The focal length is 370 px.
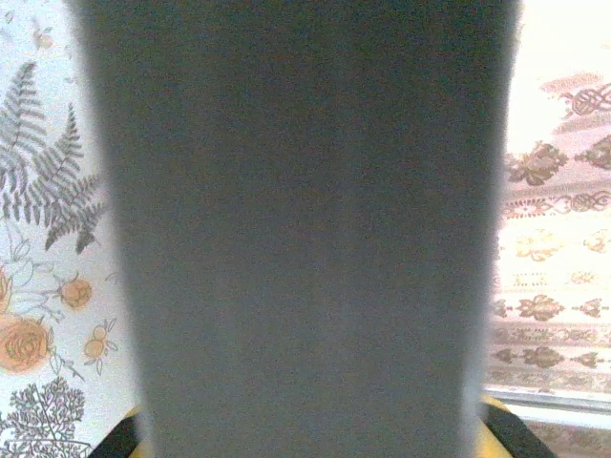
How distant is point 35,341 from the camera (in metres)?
0.213

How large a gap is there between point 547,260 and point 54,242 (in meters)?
0.628

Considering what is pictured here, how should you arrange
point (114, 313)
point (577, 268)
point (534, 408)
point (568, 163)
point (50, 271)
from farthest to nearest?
point (534, 408) > point (577, 268) > point (568, 163) > point (114, 313) > point (50, 271)

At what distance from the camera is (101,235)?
255 mm

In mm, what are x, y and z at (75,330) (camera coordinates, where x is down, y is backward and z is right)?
(64, -234, -148)

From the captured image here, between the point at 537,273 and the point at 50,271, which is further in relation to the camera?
the point at 537,273

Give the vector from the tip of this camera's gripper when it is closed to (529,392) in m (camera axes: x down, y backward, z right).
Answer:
(0.311, -0.686, 0.466)

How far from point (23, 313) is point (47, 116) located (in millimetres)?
121

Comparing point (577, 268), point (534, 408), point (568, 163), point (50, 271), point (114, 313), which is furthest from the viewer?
point (534, 408)

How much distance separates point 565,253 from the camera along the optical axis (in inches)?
21.73

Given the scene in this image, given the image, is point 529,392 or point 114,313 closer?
point 114,313

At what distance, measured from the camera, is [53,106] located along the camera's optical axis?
0.235 metres

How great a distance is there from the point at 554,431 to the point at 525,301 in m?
0.327

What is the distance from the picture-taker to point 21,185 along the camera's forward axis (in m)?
0.215

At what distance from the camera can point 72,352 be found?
0.231 m

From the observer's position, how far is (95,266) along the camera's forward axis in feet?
0.819

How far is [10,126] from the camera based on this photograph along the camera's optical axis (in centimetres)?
21.2

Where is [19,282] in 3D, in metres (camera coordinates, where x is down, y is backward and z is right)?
(0.030, -0.209, -0.164)

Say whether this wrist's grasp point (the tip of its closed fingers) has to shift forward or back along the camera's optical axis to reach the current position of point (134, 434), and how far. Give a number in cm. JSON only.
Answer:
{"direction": "back", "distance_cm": 3.7}

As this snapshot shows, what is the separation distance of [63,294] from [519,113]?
1.645 ft

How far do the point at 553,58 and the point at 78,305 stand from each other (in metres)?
0.511

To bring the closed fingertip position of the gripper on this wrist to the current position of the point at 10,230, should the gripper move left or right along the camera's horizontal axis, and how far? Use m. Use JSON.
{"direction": "left", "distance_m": 0.170}

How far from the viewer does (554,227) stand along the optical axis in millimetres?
532

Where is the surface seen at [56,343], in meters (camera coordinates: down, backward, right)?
(0.069, -0.223, -0.153)

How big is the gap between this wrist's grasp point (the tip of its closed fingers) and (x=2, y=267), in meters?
0.203

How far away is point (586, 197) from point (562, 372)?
1.328 feet

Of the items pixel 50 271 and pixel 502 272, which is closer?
pixel 50 271
